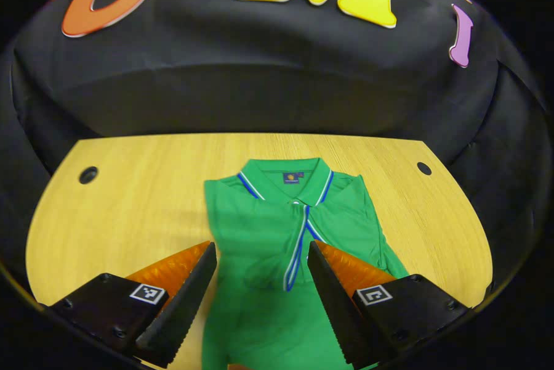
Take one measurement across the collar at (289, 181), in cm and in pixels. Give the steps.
Actual span ≈ 15.4 cm
Edge pixels: (242, 181), (330, 181)
Apparent span = 330 - 242 = 88 px
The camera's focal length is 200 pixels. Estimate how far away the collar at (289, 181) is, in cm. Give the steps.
Depth = focal length · actual span / apparent span = 200 · 15.4 / 88 = 35.0 cm
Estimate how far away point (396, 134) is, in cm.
46.1
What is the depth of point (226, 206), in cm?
29.2
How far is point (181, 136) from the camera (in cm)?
41.2
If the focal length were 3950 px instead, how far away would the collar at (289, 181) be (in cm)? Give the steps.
Depth = focal length · actual span / apparent span = 3950 · 15.4 / 88 = 691.2 cm
